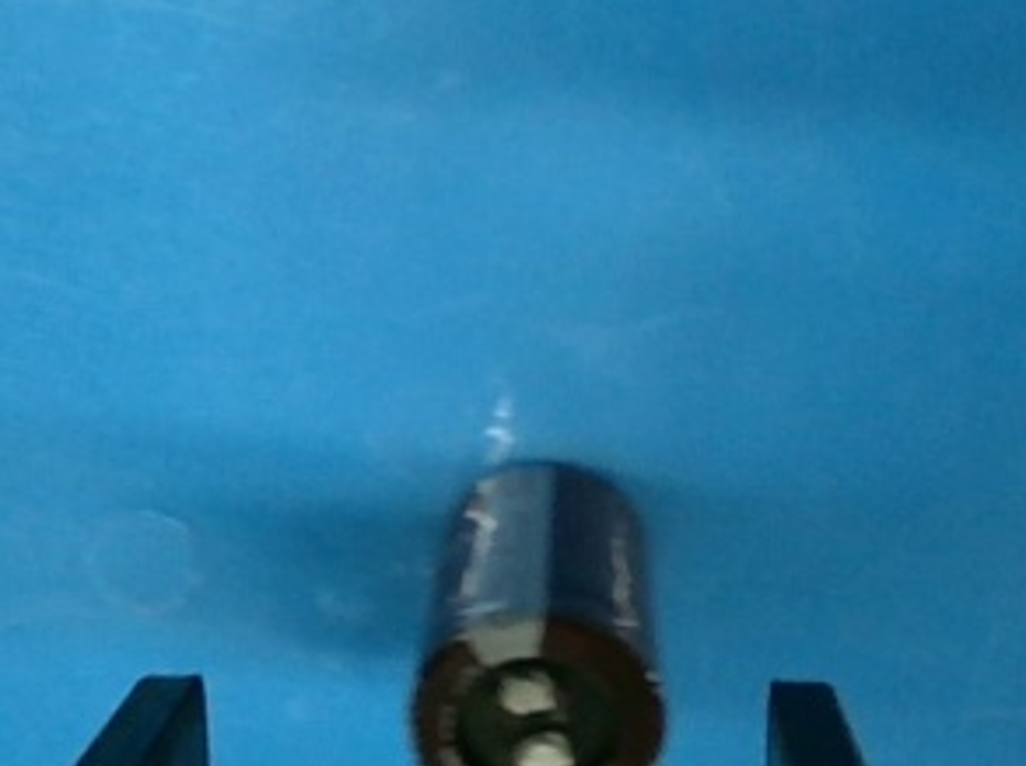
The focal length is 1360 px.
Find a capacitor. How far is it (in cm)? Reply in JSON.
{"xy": [537, 715], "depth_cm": 15.6}
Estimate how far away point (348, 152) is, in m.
0.18
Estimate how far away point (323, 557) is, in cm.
19.5
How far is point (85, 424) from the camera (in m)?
0.19
